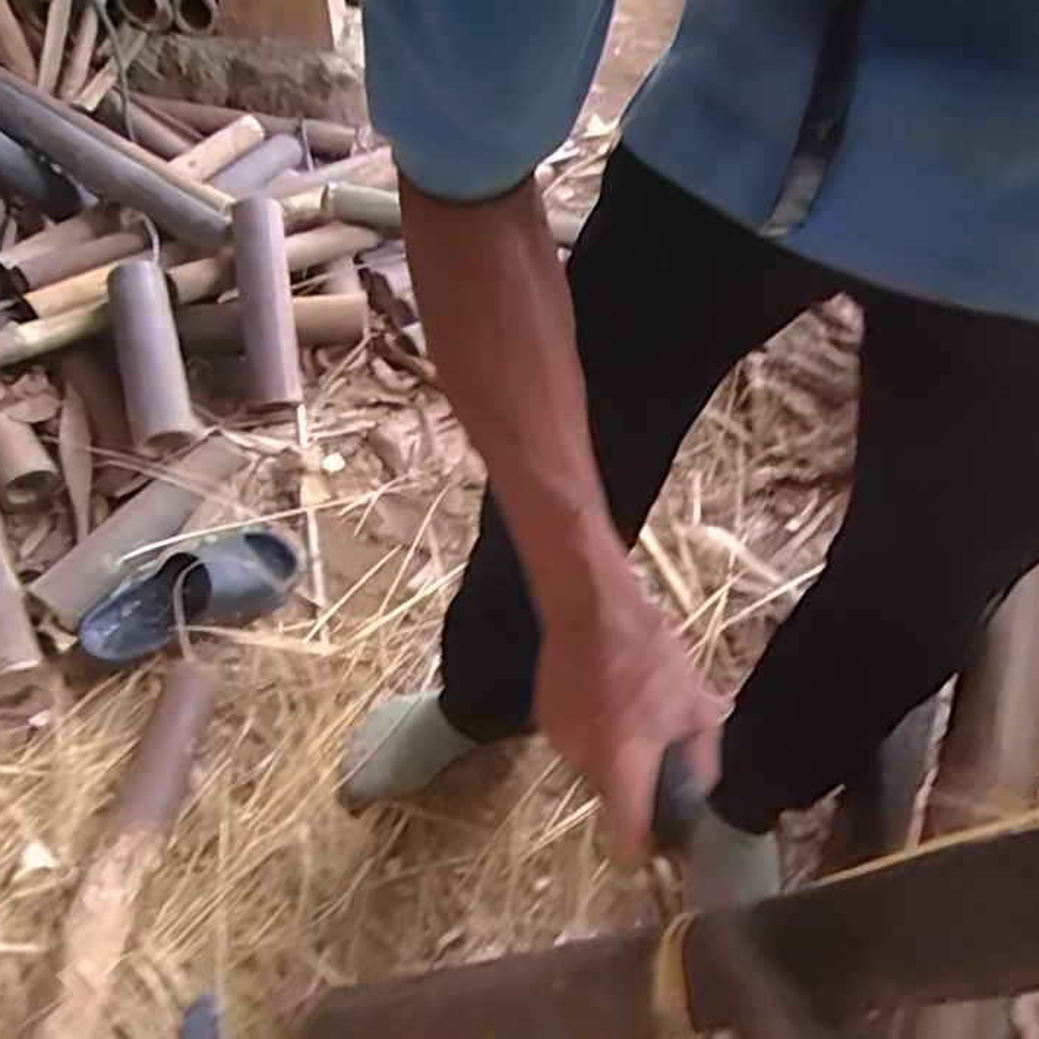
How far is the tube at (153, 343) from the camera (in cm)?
118.5
